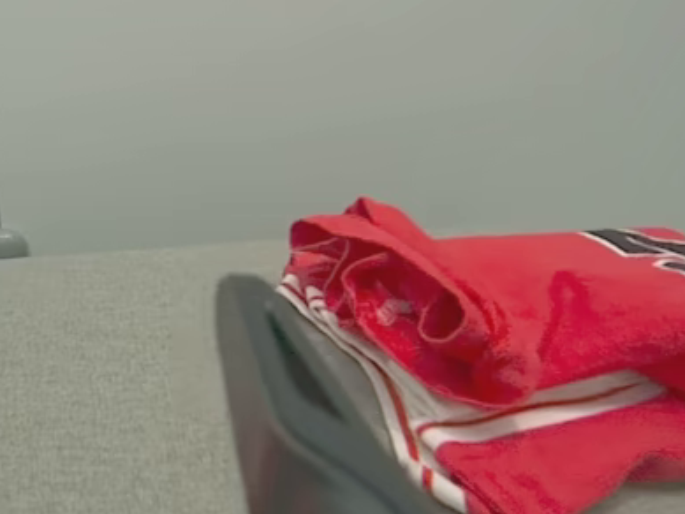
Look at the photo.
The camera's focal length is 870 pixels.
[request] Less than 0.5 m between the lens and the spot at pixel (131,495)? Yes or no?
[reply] Yes.
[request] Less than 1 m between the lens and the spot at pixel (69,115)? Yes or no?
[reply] Yes.
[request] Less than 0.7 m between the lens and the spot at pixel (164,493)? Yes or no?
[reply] Yes.
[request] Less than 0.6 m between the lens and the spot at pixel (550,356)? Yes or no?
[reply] Yes.
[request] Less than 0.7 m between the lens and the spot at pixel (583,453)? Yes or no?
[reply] Yes.
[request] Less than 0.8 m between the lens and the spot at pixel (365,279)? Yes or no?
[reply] Yes.
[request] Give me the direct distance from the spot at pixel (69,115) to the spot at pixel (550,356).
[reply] ~0.488 m.
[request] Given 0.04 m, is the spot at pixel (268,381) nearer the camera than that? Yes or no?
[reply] No.
